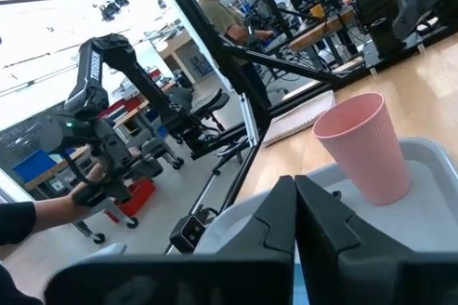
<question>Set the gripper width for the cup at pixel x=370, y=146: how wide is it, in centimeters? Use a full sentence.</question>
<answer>The physical width of the cup at pixel x=370, y=146 comes out to 6.6 centimetres.</answer>
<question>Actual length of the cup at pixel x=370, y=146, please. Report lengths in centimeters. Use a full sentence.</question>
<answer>Measured along its longest side, the cup at pixel x=370, y=146 is about 12.3 centimetres.</answer>
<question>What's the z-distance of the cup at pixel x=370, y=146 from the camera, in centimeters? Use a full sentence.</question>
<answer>The z-distance from the camera to the cup at pixel x=370, y=146 is 29.3 centimetres.</answer>
